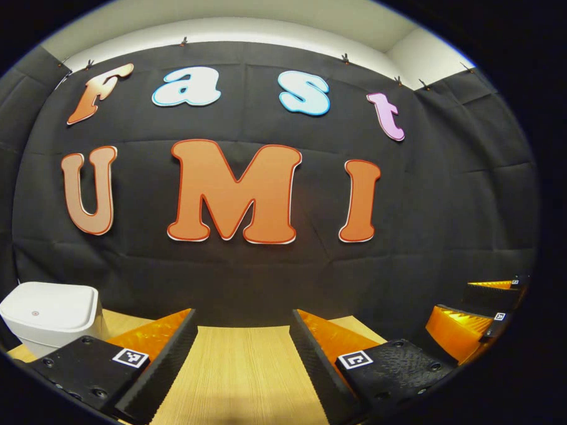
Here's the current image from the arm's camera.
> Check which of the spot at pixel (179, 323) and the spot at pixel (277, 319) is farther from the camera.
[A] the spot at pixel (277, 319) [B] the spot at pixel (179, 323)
[A] the spot at pixel (277, 319)
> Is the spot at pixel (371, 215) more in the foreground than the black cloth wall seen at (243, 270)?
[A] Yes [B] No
[B] No
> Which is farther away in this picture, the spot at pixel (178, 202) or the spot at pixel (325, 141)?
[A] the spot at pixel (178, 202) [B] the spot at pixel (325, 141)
[B] the spot at pixel (325, 141)
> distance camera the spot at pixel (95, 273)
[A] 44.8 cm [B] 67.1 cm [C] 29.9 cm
[A] 44.8 cm
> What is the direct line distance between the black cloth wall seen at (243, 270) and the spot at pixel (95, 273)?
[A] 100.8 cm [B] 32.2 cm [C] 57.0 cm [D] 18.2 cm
[C] 57.0 cm
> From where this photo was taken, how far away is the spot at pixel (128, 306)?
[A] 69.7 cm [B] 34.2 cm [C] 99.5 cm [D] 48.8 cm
[D] 48.8 cm
